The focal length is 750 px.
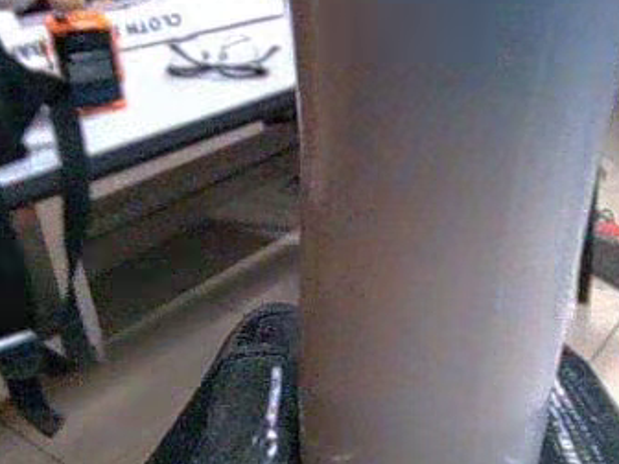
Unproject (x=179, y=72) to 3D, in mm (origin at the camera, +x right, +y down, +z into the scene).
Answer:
(-138, -170, 825)

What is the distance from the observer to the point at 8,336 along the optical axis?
0.462 meters

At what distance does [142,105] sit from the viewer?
2.366 ft

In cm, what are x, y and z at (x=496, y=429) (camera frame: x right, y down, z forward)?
(1.4, 1.5, 5.6)

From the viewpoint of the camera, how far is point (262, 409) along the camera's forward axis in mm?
66

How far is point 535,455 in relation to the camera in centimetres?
6.1

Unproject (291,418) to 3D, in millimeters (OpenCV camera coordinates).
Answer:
(-1, 17, 66)

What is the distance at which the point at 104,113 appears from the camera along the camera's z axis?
0.713 metres

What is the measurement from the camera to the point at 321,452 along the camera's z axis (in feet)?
0.203

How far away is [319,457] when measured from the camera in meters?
0.062

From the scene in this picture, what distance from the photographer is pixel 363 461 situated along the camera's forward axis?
0.193ft

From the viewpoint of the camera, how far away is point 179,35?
103.3 cm
